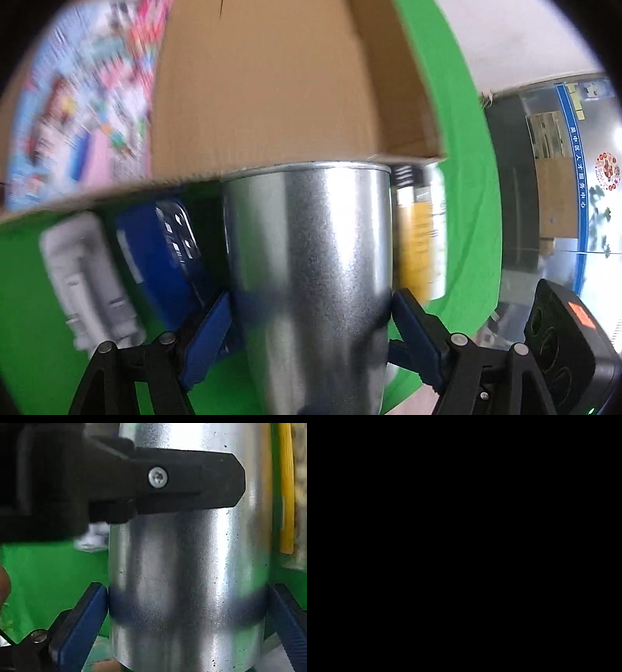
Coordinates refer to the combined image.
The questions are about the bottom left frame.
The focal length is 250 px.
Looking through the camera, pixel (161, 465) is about 7 cm away.
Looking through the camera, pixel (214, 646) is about 9 cm away.
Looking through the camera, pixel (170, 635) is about 9 cm away.
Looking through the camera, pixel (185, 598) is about 9 cm away.
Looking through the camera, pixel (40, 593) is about 40 cm away.
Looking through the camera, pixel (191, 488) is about 7 cm away.
